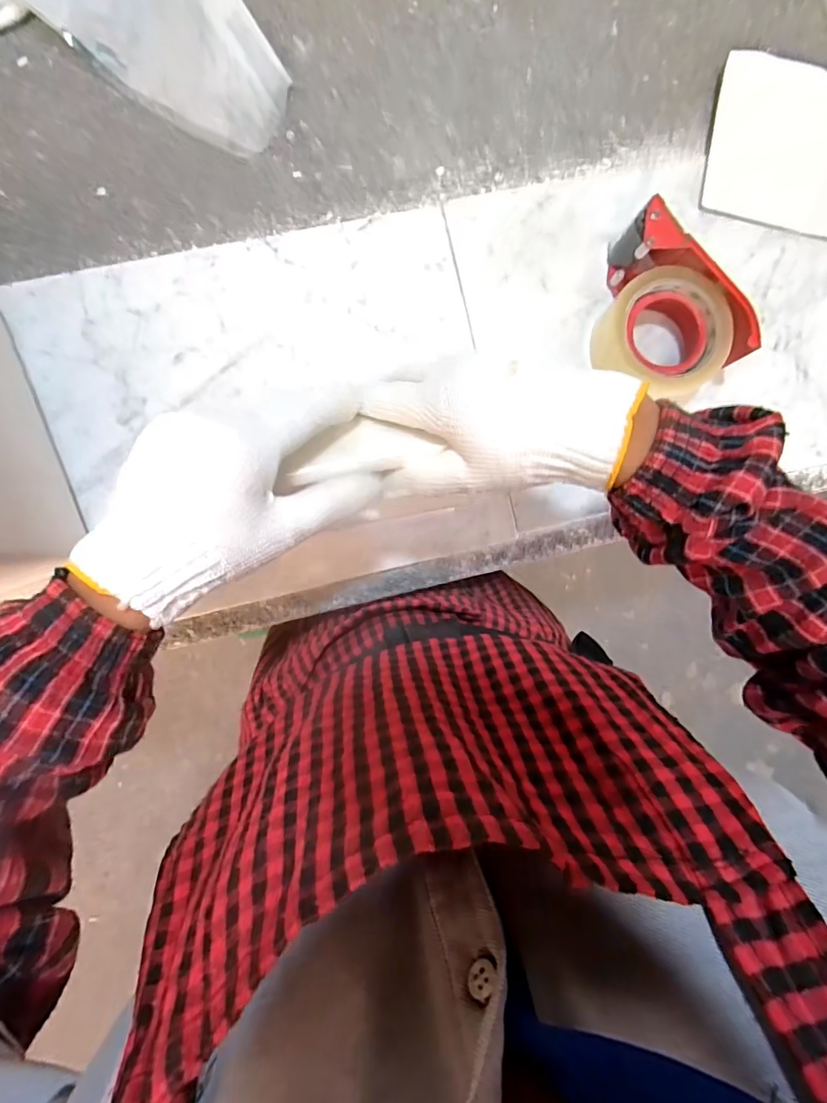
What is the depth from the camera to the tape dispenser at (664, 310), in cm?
41.4
